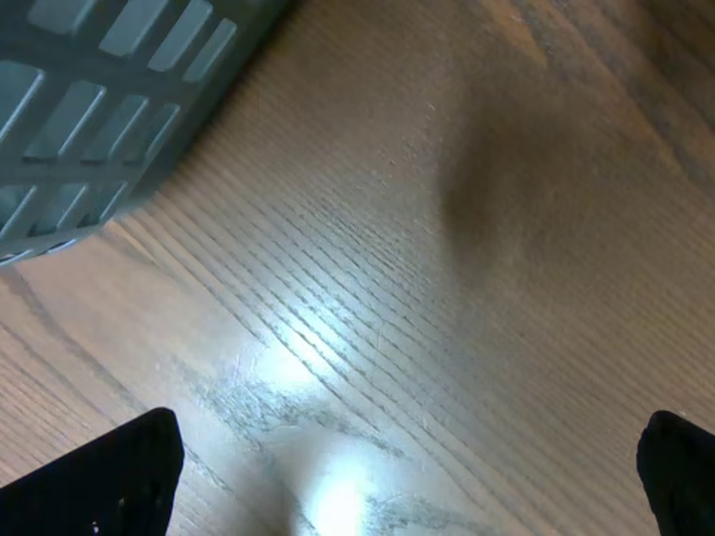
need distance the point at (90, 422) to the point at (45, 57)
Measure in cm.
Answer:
21.4cm
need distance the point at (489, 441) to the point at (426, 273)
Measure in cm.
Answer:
8.8cm
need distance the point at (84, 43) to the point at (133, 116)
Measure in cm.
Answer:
4.3cm
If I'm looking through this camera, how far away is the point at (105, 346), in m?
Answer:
0.263m
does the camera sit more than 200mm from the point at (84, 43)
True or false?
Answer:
false
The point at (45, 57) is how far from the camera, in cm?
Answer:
11.8cm
